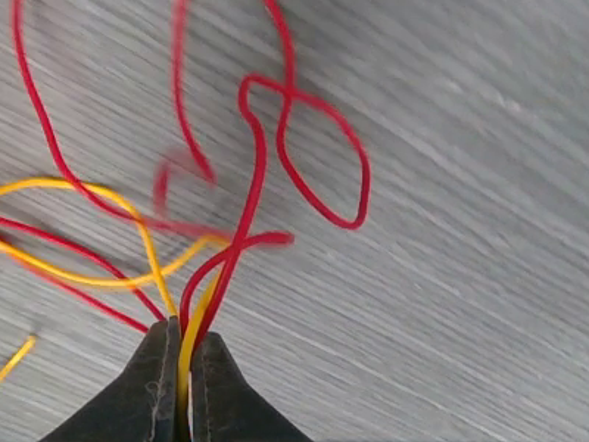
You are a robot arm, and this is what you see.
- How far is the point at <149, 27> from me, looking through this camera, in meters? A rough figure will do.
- 0.15 meters
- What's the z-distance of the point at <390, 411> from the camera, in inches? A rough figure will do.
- 8 inches
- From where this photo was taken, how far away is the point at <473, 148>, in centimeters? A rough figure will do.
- 17 centimeters
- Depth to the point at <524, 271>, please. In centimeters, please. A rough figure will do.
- 19 centimeters
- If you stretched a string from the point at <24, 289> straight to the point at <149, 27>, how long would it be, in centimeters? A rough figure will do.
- 8 centimeters
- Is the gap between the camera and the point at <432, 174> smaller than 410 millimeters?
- Yes
